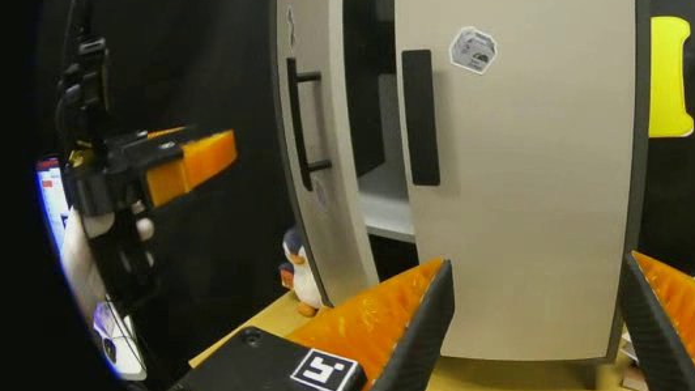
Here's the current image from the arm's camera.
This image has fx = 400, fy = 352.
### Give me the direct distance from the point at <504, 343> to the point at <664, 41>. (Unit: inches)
30.5 inches

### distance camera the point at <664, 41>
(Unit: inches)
22.8 inches

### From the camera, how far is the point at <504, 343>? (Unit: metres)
0.492 metres

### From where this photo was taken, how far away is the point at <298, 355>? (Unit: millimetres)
94 millimetres

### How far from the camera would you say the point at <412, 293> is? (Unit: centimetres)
13.6 centimetres

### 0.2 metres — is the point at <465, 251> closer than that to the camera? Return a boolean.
False

